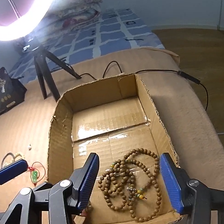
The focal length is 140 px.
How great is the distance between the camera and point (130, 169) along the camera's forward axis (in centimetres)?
20.6

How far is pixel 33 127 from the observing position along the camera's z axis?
0.345 m

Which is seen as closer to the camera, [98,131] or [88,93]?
[98,131]

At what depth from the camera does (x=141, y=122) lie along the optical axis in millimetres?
258

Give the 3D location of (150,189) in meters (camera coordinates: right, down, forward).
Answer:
(0.054, 0.112, 0.178)

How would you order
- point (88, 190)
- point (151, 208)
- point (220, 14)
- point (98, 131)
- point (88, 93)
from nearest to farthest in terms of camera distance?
point (88, 190) → point (151, 208) → point (98, 131) → point (88, 93) → point (220, 14)

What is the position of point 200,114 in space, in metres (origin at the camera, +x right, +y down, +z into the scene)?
(0.179, 0.004, 0.249)

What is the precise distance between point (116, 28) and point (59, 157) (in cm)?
73.9

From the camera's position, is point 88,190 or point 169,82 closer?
point 88,190

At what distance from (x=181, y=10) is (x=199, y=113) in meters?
1.530

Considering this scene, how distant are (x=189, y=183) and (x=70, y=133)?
250 millimetres

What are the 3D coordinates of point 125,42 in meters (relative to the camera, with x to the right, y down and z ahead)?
(0.050, -0.292, 0.540)

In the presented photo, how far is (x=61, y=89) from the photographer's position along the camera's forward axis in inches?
16.36

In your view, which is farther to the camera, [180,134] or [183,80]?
[183,80]

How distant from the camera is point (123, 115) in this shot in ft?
0.914

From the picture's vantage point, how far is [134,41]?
52.9 cm

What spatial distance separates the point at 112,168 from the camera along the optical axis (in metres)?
0.203

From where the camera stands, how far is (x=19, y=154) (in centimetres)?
29.8

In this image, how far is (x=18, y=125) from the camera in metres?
0.372

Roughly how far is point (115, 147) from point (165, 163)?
0.151 m

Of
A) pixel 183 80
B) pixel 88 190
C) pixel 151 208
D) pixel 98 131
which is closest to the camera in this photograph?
pixel 88 190

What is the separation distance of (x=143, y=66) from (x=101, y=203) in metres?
0.348

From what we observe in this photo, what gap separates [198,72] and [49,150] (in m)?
0.934
